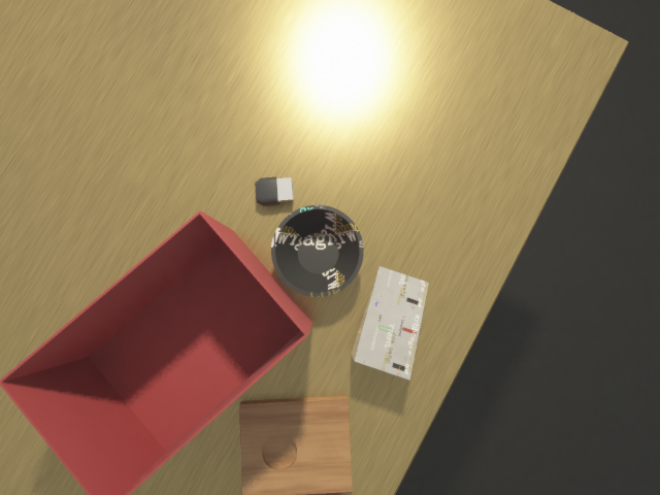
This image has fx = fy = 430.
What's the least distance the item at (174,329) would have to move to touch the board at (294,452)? 0.4 inches.
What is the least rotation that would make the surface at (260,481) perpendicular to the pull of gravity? 0°.
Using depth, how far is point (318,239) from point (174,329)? 6.7 inches.
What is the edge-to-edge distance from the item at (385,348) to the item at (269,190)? 4.3 inches.
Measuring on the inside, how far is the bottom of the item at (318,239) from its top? 1.3 inches.
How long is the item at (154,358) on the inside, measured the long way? 7.4 inches.
